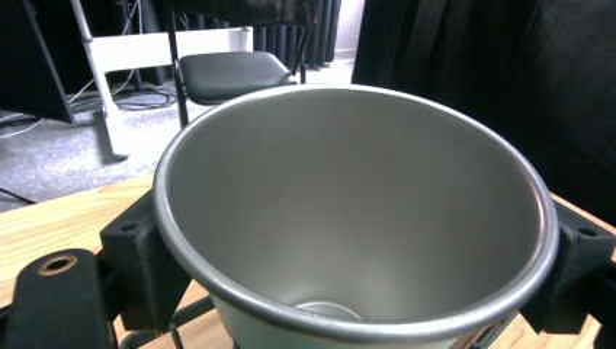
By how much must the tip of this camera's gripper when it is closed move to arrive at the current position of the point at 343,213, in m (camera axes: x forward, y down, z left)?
(0.022, 0.009, -0.006)

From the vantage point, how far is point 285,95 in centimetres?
10.7

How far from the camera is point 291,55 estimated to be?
2.216m

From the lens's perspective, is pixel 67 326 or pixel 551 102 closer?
pixel 67 326

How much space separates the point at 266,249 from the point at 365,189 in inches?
1.84

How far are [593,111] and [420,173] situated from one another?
120.1 cm

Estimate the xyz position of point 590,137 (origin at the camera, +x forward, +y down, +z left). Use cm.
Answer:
(97.4, -11.7, -87.9)

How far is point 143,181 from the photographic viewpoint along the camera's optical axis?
359mm

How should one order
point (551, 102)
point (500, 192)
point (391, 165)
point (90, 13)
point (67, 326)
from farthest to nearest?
point (90, 13)
point (551, 102)
point (391, 165)
point (500, 192)
point (67, 326)

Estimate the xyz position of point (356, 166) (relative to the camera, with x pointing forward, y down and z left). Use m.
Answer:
(0.126, -0.003, -0.019)

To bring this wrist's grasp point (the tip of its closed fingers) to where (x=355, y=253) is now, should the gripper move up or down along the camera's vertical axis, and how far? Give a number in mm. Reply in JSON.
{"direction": "down", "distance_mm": 27}

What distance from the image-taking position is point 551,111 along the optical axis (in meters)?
1.048

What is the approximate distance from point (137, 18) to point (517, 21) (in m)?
1.741

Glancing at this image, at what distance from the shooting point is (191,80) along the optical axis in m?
1.001

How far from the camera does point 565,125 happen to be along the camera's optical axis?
1023 millimetres

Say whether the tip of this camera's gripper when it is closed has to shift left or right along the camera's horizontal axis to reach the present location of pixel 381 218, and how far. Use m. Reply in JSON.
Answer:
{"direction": "right", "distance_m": 0.020}

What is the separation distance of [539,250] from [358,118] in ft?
0.236

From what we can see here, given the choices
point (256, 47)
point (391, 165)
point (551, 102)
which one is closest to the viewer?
point (391, 165)

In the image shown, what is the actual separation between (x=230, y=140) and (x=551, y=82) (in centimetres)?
128.4

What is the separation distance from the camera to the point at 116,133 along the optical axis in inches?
58.87

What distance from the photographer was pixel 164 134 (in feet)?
5.152

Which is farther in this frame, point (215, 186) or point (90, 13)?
point (90, 13)

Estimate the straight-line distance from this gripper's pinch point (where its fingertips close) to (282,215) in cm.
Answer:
2.7

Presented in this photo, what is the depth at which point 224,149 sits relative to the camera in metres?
0.095

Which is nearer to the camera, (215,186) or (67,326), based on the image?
(67,326)

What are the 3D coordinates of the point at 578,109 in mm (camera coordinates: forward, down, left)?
(984, -205, -852)

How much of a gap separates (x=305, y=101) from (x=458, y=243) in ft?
0.222
